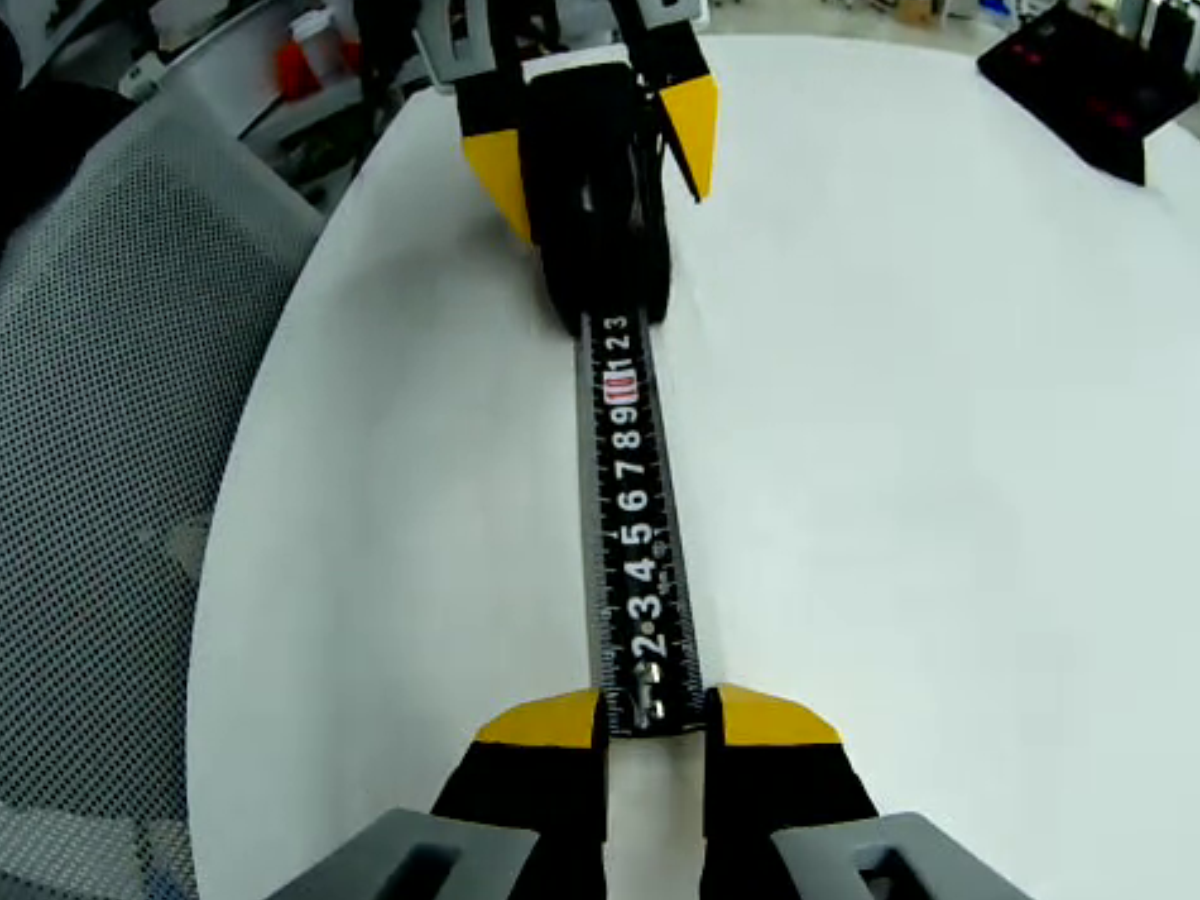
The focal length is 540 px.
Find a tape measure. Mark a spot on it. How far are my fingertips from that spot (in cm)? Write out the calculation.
Where the fingertips would meet: pixel (672, 670), depth ≈ 12.5 cm
Tape measure: pixel (648, 673), depth ≈ 11.6 cm
Forward = object depth - fingertip depth = 11.6 - 12.5 = -0.9 cm
Right of the fingertips ≈ -0.6 cm
Down from the fingertips ≈ -0.4 cm
Straight-line distance = √(forward² + right² + down²) = √((-0.9)² + (-0.6)² + (-0.4)²) = 1.2 cm
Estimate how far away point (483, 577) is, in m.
0.147
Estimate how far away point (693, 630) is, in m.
0.125
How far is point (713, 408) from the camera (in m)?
0.174
